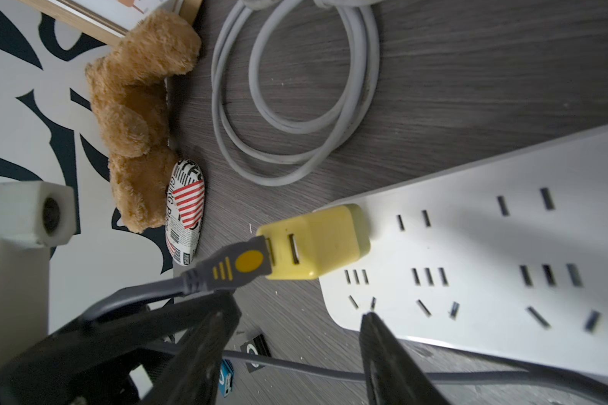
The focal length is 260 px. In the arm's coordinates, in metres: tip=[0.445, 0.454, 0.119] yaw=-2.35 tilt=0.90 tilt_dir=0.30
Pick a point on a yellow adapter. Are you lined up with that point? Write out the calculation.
Yellow adapter: pixel (318, 241)
Spot straight below the gripper: (383, 274)
Gap right in the picture ~ -0.010 m
Gap up in the picture ~ 0.022 m
Picture right, in the arm's axes = (cos(yaw), sin(yaw)) = (cos(-2.35), sin(-2.35)) = (-0.703, -0.711)
Picture up, in the arm's axes = (-sin(yaw), cos(yaw)) = (0.711, -0.703)
Move = gap right * picture right + gap up * picture up = -0.010 * (-0.703, -0.711) + 0.022 * (0.711, -0.703) = (0.023, -0.008) m
New position = tip + move = (0.445, 0.454) + (0.023, -0.008) = (0.468, 0.446) m
Length of the move = sqrt(0.023**2 + (-0.008)**2) = 0.024 m
Lined up (within 0.02 m)? 0.024 >= 0.02, so no
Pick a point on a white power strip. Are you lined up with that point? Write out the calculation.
White power strip: pixel (520, 260)
Spot straight below the gripper: (383, 274)
Gap right in the picture ~ 0.054 m
Gap up in the picture ~ 0.022 m
Picture right, in the arm's axes = (cos(yaw), sin(yaw)) = (cos(-2.35), sin(-2.35)) = (-0.703, -0.711)
Picture up, in the arm's axes = (-sin(yaw), cos(yaw)) = (0.711, -0.703)
Move = gap right * picture right + gap up * picture up = 0.054 * (-0.703, -0.711) + 0.022 * (0.711, -0.703) = (-0.022, -0.054) m
New position = tip + move = (0.445, 0.454) + (-0.022, -0.054) = (0.423, 0.400) m
Length of the move = sqrt((-0.022)**2 + (-0.054)**2) = 0.058 m
Lined up (within 0.02 m)? 0.058 >= 0.02, so no
